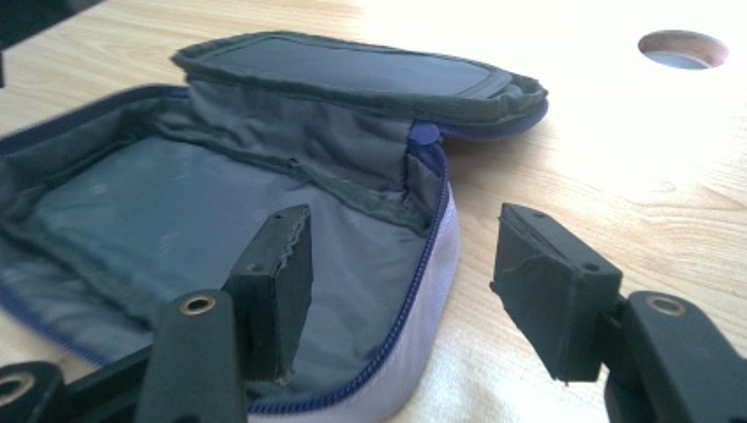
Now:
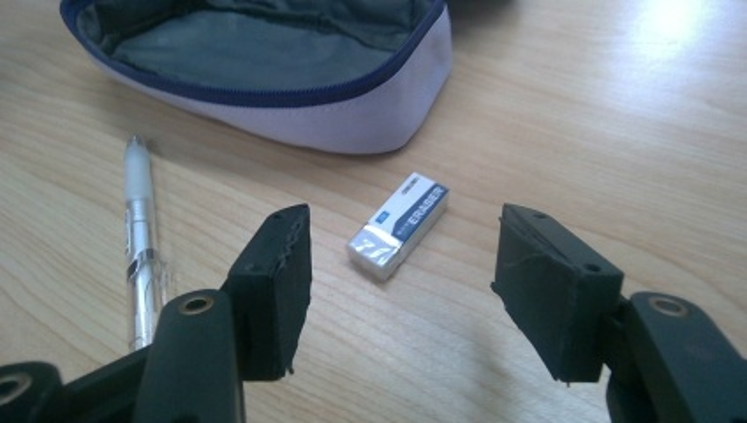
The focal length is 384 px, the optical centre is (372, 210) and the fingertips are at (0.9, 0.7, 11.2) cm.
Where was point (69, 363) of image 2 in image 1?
out of view
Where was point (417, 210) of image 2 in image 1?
out of view
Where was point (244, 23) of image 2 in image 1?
[200, 160]
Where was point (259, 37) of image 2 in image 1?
[218, 185]
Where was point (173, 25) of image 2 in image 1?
[117, 160]
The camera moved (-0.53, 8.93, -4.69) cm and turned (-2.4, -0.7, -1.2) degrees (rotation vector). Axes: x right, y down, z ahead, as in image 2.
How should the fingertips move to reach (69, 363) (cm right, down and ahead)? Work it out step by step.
Match in image 1: out of view, so can't triangulate
Estimated depth ≈ 13.4 cm
Right of the camera = (x − centre x) × depth ÷ focal length = (69 − 372) × 13.4 ÷ 384 = -10.6 cm
Down from the camera = (y − centre y) × depth ÷ focal length = (363 − 210) × 13.4 ÷ 384 = 5.3 cm
Offset = (right, down, depth) − fingertips = (-10.6, 5.3, 13.4) − (0.9, 0.7, 11.2) = (-11.5, 4.6, 2.2) cm
Between the fingers? no
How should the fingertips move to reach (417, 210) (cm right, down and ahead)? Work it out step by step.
Match in image 1: out of view, so can't triangulate
Estimated depth ≈ 14.6 cm
Right of the camera = (x − centre x) × depth ÷ focal length = (417 − 372) × 14.6 ÷ 384 = 1.7 cm
Down from the camera = (y − centre y) × depth ÷ focal length = (210 − 210) × 14.6 ÷ 384 = 0.0 cm
Offset = (right, down, depth) − fingertips = (1.7, 0.0, 14.6) − (0.9, 0.7, 11.2) = (0.8, -0.7, 3.4) cm
Between the fingers? no
